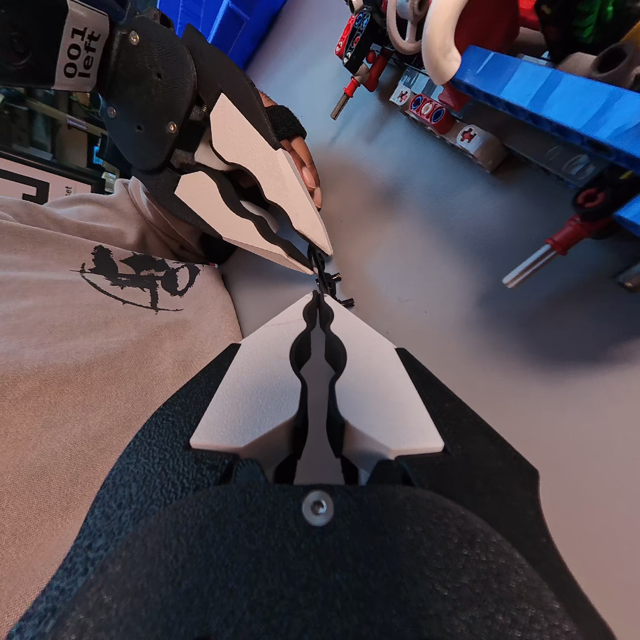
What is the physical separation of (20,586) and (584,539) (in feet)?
0.856

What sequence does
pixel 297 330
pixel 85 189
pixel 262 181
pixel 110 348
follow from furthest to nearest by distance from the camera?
pixel 85 189, pixel 110 348, pixel 262 181, pixel 297 330

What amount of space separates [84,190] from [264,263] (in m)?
0.655

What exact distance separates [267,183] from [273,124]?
0.048 m

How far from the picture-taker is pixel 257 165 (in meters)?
0.152

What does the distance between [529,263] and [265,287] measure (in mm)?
210

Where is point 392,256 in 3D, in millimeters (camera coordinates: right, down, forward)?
(40, -34, 146)

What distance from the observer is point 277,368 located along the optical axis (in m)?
0.085

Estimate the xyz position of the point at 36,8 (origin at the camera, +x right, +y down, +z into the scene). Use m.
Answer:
(-0.109, -0.120, 0.104)

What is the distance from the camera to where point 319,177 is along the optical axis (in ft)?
0.680

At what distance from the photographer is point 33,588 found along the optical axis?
0.146 meters

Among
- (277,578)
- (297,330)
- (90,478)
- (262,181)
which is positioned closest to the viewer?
(277,578)

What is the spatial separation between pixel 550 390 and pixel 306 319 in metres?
0.090

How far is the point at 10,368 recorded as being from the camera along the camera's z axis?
0.188m

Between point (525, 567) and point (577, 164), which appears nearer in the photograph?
point (525, 567)

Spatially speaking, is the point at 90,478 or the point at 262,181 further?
the point at 90,478

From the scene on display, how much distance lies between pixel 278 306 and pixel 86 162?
6.379 m

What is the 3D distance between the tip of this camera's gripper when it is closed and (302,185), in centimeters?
6.5

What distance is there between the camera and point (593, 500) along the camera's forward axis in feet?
0.261

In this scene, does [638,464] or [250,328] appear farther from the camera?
[250,328]

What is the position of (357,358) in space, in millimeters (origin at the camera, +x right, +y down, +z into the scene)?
(12, 13, 90)

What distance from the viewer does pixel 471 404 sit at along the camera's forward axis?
0.355 ft

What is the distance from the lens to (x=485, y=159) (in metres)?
0.103

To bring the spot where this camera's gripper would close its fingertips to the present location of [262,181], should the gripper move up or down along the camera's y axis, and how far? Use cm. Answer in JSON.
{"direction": "up", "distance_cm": 6.5}

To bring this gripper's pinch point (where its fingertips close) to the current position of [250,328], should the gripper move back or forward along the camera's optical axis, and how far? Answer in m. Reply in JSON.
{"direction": "forward", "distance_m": 0.121}

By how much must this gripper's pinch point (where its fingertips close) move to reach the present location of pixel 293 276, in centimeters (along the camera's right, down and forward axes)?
(-2.1, -2.2, 6.8)

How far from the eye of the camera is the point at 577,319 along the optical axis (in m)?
0.087
